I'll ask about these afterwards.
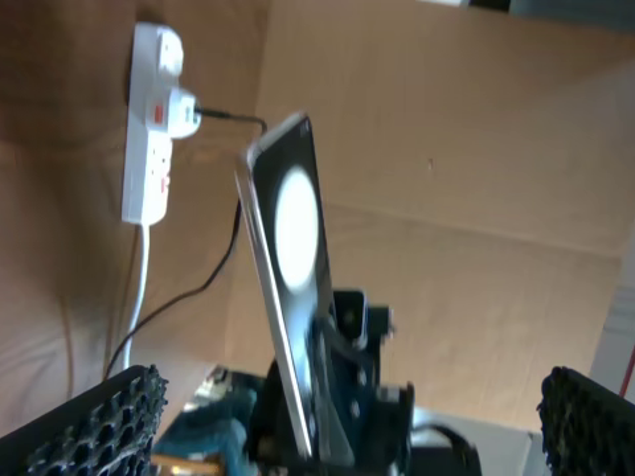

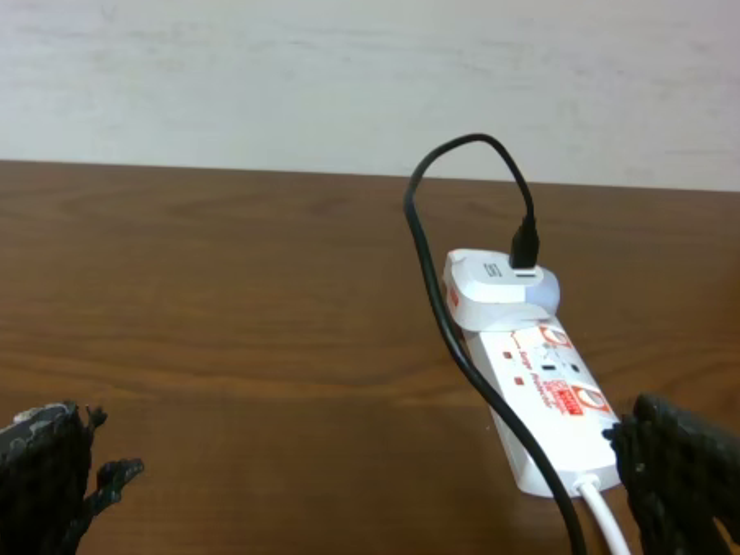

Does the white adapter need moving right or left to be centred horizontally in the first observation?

Right.

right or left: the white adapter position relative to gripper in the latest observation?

Right.

